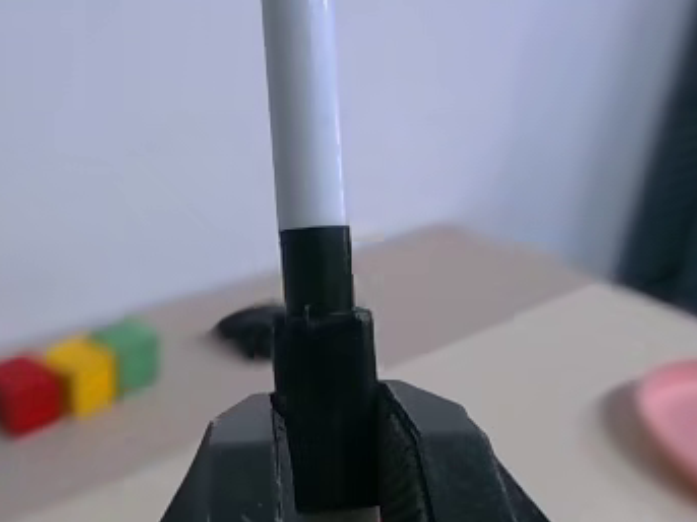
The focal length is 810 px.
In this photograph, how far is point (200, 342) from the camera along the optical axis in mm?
648

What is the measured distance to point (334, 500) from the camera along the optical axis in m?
0.10

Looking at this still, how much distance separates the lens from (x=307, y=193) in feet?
0.33

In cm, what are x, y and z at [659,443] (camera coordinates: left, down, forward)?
(-21.1, 12.6, 56.2)

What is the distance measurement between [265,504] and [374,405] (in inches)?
1.20

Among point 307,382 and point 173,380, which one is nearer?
point 307,382

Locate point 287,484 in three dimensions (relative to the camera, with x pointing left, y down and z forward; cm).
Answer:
(0.6, 2.2, 7.8)

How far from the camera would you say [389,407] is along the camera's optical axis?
3.63 inches

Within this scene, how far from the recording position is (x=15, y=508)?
0.44m

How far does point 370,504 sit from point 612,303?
766mm

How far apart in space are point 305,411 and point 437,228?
2.774 feet

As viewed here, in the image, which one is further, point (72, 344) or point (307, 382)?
point (72, 344)

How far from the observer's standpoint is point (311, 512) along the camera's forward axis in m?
0.10

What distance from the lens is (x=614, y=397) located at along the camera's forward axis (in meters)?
0.65

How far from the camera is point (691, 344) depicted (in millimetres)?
761

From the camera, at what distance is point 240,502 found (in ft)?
0.23

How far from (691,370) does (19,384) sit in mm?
517

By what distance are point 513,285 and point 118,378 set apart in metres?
0.43

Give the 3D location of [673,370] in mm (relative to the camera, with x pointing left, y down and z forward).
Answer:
(-255, 88, 657)
